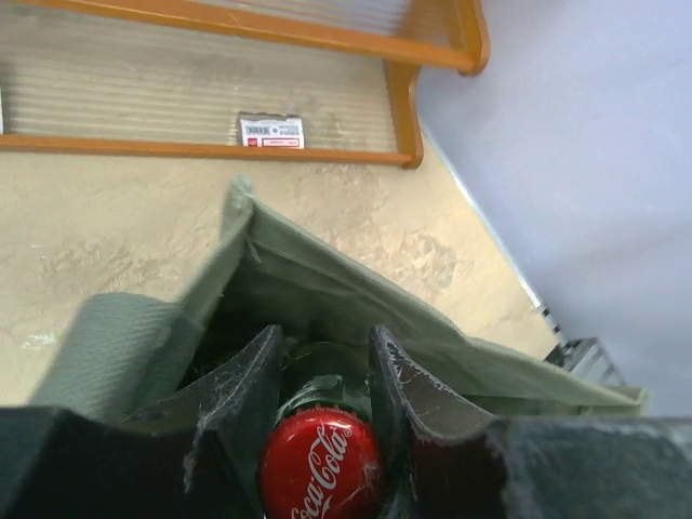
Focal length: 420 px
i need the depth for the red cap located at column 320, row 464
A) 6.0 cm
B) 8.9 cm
B
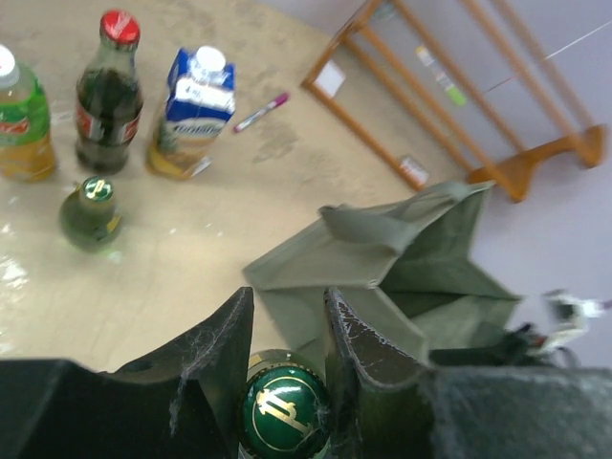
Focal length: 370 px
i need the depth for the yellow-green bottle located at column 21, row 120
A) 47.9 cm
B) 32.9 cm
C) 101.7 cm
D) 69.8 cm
B
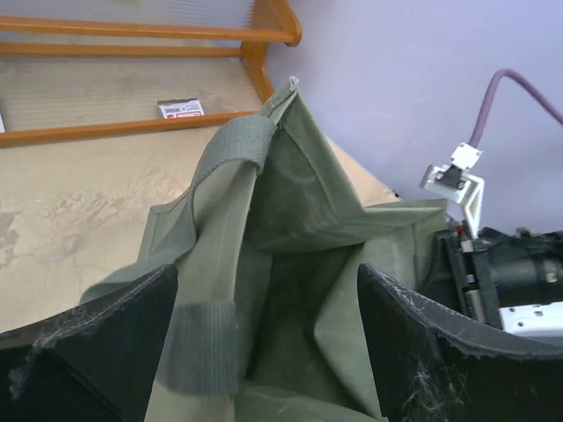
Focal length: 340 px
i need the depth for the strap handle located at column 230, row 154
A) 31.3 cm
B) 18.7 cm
B
